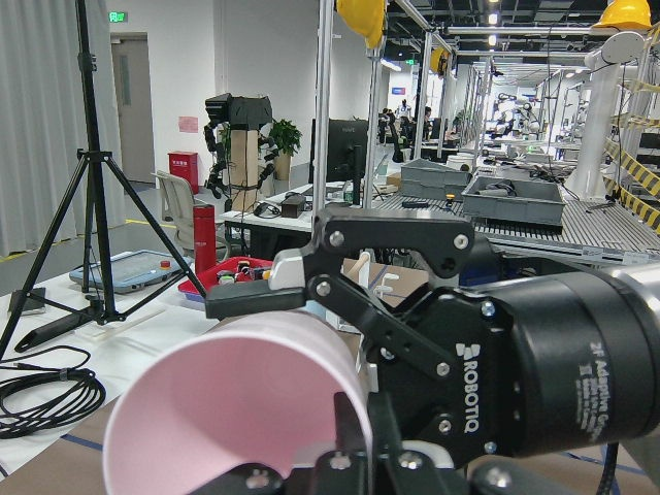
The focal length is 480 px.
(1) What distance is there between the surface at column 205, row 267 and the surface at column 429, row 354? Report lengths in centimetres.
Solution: About 135 centimetres, straight-line.
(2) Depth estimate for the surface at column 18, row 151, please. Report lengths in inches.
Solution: About 145 inches from the camera.
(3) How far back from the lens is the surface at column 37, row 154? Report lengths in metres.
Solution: The surface at column 37, row 154 sits about 3.83 metres away.
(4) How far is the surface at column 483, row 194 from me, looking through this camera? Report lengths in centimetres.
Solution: The depth is 208 centimetres.
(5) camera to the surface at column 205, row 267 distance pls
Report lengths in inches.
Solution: 58 inches, roughly.
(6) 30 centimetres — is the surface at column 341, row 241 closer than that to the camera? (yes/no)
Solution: yes
